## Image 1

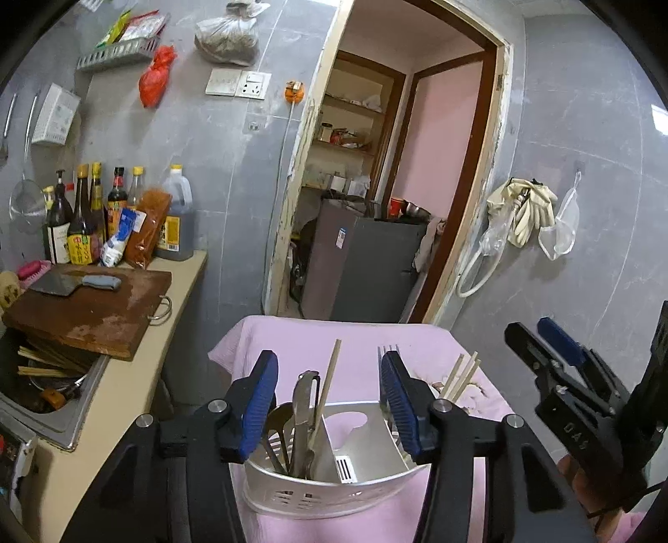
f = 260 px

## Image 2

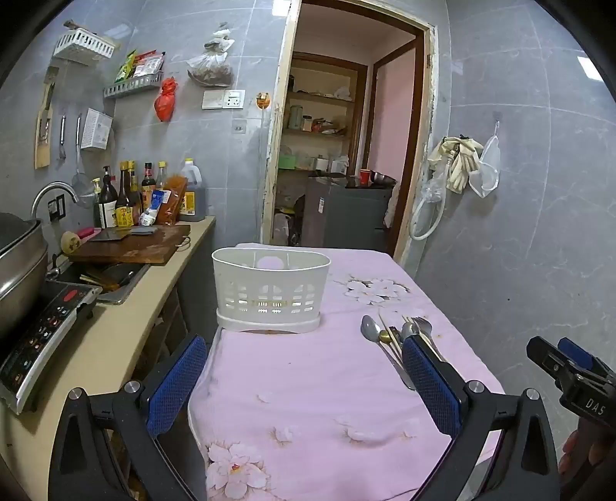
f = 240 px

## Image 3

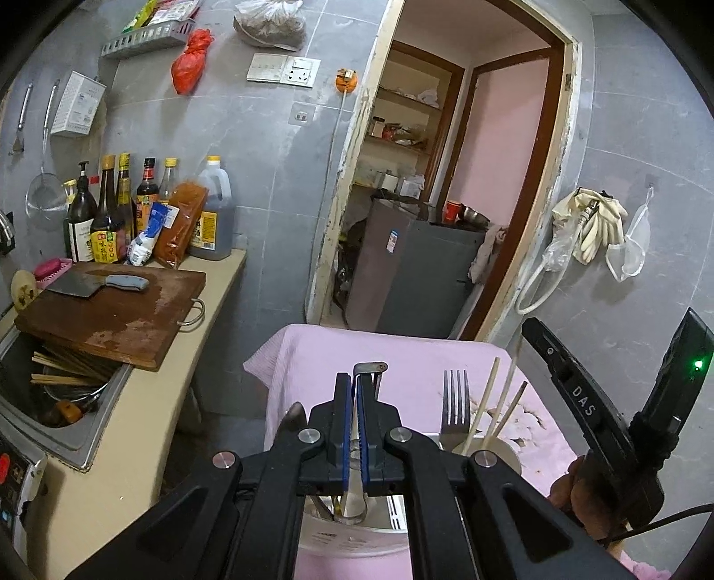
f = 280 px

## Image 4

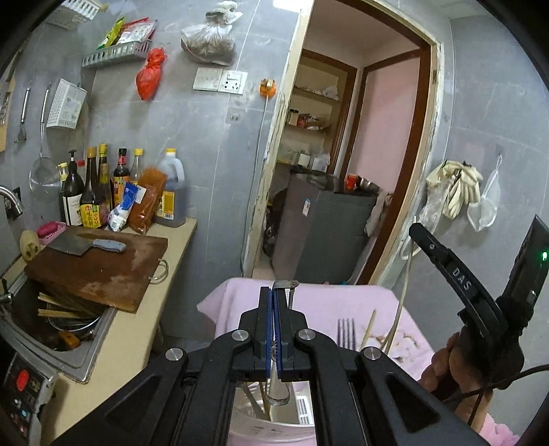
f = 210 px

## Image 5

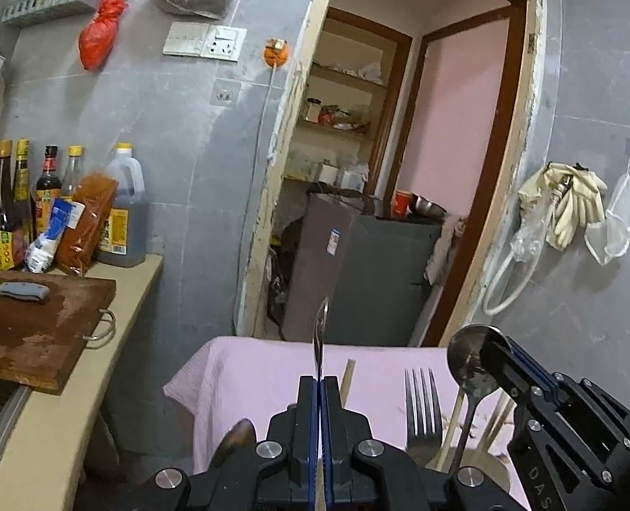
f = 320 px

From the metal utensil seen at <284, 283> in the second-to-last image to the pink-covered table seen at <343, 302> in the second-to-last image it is 426 millimetres.
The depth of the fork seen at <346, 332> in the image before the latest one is 411 millimetres.
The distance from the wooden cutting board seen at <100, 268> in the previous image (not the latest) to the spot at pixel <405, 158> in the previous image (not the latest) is 1284 millimetres.
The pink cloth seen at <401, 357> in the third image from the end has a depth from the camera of 466 millimetres.
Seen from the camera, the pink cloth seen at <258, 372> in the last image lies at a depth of 378 millimetres.
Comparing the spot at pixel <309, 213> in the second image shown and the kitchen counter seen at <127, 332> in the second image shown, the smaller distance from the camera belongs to the kitchen counter seen at <127, 332> in the second image shown.
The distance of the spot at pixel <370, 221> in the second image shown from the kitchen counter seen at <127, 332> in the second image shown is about 1448 millimetres.
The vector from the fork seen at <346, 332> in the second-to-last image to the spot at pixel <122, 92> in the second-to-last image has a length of 1010 millimetres.
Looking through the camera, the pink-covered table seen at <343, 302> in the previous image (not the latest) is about 496 millimetres away.
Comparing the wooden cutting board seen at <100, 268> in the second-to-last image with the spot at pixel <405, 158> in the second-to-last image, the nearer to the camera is the wooden cutting board seen at <100, 268> in the second-to-last image.
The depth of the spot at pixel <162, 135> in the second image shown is 739 millimetres.
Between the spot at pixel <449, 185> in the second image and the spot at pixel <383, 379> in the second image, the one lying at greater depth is the spot at pixel <449, 185> in the second image.
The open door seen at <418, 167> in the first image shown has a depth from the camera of 1518 millimetres.
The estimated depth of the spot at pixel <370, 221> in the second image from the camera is 1490 millimetres.
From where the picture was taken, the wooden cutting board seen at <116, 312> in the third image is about 317 millimetres away.
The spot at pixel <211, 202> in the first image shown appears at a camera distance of 641 millimetres.
